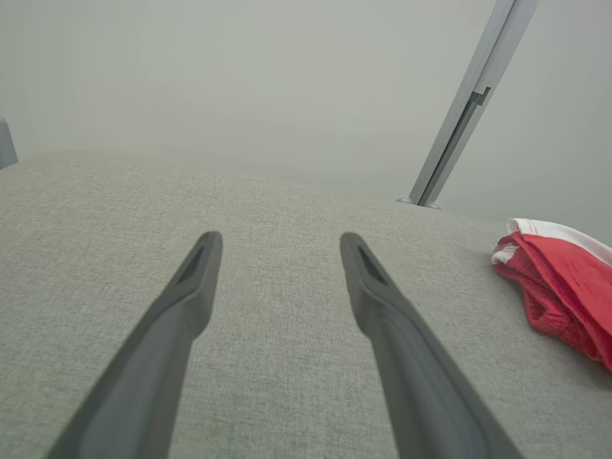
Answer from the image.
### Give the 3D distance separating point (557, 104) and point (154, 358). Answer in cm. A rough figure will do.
It comes to 80 centimetres.

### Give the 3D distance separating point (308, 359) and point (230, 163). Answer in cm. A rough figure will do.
It comes to 59 centimetres.

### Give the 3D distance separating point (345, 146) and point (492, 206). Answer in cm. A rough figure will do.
It comes to 38 centimetres.

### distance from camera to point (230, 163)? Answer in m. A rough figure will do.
I'd say 0.71 metres.

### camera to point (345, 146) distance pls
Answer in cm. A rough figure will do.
That's 68 centimetres.

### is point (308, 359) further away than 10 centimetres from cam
yes

